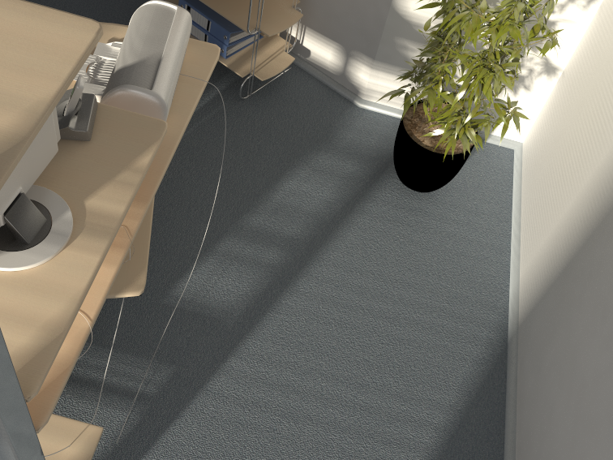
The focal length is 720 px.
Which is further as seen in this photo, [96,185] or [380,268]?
[380,268]

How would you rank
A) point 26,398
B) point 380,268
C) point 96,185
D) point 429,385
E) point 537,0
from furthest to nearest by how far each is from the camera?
point 380,268
point 429,385
point 537,0
point 96,185
point 26,398

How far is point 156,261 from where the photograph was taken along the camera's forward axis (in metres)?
2.74

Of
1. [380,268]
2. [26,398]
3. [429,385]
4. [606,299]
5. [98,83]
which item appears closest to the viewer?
[26,398]

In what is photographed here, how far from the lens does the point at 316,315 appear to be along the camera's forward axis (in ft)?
8.88

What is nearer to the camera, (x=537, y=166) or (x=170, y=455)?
(x=170, y=455)

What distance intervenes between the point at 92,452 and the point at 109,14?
7.38 ft

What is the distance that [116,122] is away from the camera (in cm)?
193

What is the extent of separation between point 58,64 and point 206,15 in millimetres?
2158

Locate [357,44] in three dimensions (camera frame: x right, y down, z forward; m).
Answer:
(0.23, -0.85, 3.26)

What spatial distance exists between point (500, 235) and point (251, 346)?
1.22 metres

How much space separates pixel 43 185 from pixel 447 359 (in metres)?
1.60

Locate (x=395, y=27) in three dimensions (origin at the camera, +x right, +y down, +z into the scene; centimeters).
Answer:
(39, -88, 309)

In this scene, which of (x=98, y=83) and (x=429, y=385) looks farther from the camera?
(x=429, y=385)

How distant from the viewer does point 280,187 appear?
3057 mm

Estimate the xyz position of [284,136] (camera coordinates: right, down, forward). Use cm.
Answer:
(-10, -42, 324)

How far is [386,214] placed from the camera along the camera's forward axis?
10.0 ft

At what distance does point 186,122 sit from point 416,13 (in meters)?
1.32

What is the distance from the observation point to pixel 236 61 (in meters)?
3.30

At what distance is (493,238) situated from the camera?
3.08 meters

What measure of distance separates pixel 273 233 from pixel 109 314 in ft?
2.34

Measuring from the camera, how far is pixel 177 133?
2.15 metres

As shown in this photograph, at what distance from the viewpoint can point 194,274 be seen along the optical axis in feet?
8.96
